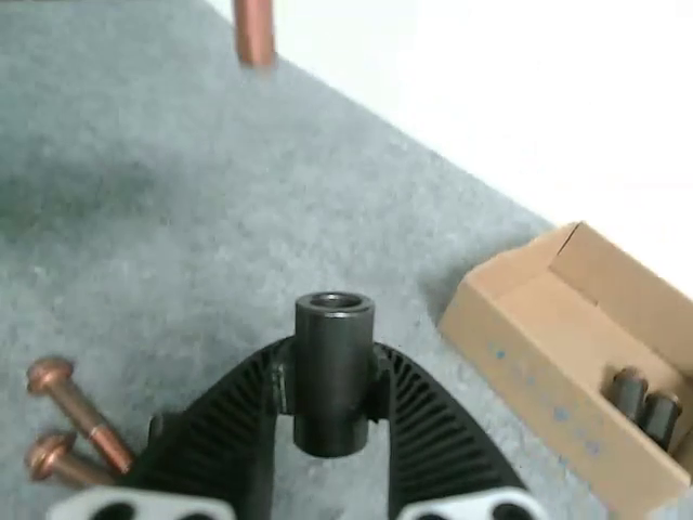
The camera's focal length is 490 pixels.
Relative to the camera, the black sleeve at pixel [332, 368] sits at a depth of 0.11 metres.
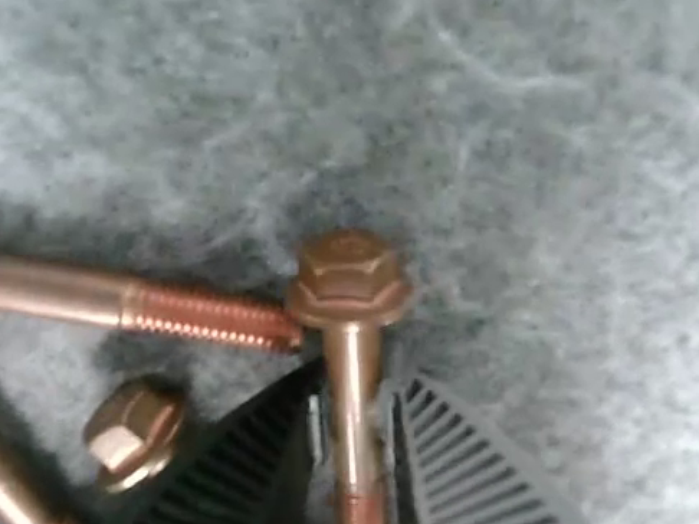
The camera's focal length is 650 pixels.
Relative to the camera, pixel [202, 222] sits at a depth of 0.11 metres.
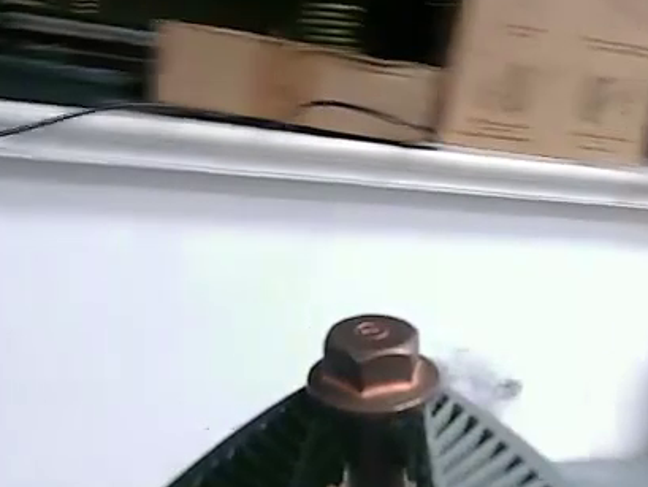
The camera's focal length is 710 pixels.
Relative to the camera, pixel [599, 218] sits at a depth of 0.57 metres.
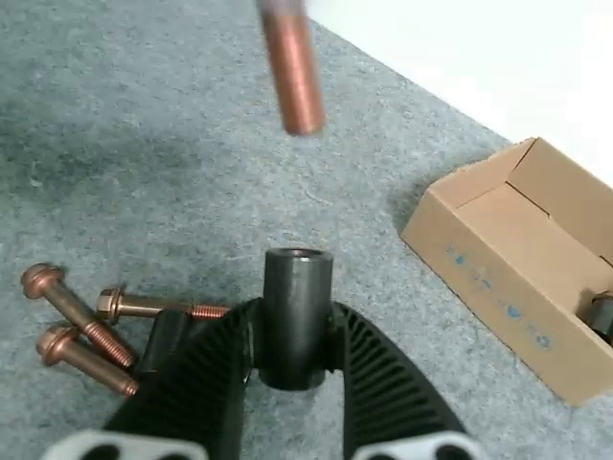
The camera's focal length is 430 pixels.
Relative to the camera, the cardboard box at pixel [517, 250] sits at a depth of 0.34 metres.
